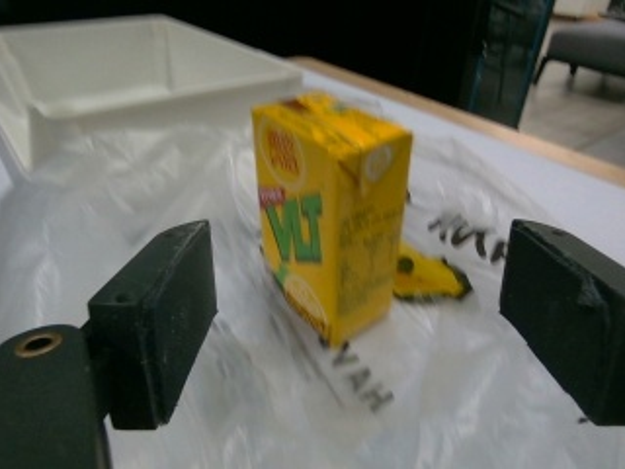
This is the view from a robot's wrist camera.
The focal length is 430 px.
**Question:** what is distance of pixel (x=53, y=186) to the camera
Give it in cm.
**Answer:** Roughly 21.1 cm.

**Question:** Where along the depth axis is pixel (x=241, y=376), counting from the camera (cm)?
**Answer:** Roughly 18.0 cm.

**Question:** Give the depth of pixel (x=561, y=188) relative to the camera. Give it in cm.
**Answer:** Roughly 35.2 cm.

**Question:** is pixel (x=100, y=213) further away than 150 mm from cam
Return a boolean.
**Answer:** True

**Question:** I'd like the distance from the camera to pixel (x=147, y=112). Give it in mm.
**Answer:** Roughly 285 mm.

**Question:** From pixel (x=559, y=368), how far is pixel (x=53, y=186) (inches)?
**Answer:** Roughly 8.8 in.

